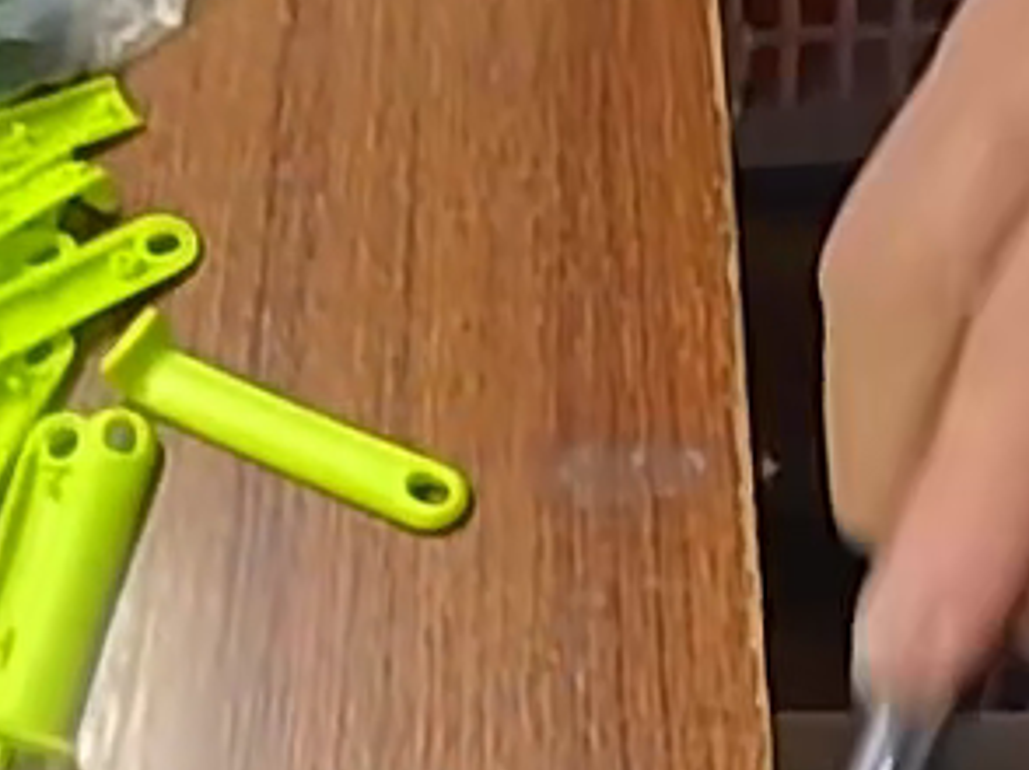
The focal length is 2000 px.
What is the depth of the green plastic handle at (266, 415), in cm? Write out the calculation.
Endpoints: (112, 346), (465, 526)
True size ≈ 7.5 cm
Size in the image = √((465 - 112)² + (526 - 346)²) = 396 px
Depth = focal length · true size / size in the image = 2000 · 7.5 / 396 = 37.9 cm
